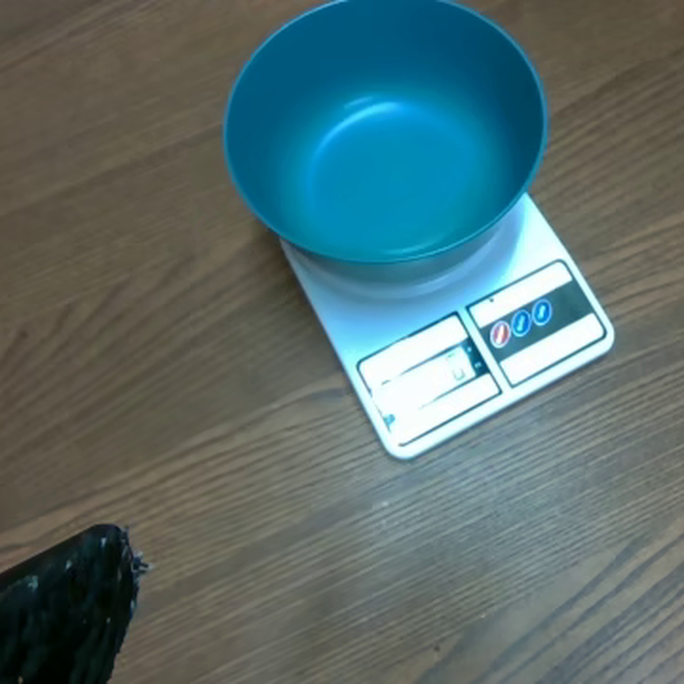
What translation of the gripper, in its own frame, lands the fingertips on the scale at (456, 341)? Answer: 0.5 inches right / 3.4 inches down / 10.1 inches forward
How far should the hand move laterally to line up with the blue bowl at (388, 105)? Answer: 1.2 inches left
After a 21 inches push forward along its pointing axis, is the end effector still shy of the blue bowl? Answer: no
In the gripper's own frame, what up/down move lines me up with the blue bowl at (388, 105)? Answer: 1.4 inches up
